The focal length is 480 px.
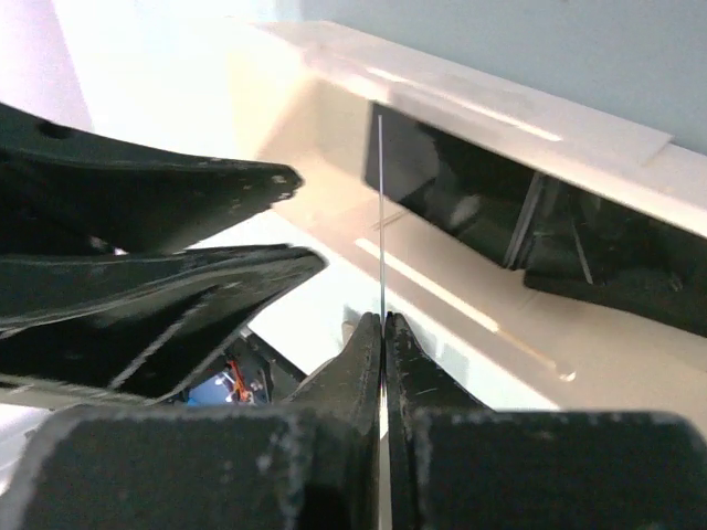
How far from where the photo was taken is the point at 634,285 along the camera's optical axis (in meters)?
0.18

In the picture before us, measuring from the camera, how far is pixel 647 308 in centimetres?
17.9

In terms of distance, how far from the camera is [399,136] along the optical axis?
0.21 metres

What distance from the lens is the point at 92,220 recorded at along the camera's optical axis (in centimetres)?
17.5

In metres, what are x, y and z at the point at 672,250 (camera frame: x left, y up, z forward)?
(-0.115, 0.005, 0.163)

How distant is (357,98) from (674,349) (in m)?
0.20

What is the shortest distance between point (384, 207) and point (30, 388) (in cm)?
17.4

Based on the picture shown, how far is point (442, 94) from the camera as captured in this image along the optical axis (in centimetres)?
17.1

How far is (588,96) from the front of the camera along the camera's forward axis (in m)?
0.18

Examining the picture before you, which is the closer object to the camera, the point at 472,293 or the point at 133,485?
the point at 133,485

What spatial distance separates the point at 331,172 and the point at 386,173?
6.5cm

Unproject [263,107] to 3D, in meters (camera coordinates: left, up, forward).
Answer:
(0.049, 0.087, 0.267)

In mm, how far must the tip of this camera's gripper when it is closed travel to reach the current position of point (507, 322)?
79

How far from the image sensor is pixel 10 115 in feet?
0.48

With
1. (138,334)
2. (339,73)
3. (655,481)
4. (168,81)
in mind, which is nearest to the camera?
(655,481)

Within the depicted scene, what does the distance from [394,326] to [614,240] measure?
99 millimetres

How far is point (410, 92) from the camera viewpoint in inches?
6.65

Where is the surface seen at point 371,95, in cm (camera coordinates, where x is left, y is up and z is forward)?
(-0.7, 6.3, 17.6)

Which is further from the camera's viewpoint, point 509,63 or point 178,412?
point 509,63

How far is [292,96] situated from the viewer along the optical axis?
0.28 meters

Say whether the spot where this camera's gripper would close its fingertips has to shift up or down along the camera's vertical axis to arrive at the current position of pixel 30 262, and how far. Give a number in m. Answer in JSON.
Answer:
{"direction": "up", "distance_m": 0.018}

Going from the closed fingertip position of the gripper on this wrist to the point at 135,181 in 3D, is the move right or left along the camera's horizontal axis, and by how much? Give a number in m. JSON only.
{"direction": "left", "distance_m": 0.084}

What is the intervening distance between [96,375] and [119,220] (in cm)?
5.8

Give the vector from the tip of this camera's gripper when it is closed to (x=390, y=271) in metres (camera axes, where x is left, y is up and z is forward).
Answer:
(-0.008, 0.015, 0.075)

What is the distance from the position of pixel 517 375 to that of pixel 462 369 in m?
0.12

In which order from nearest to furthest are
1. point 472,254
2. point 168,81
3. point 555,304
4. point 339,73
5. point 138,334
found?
1. point 138,334
2. point 339,73
3. point 555,304
4. point 472,254
5. point 168,81

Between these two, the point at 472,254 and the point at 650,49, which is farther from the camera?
the point at 472,254
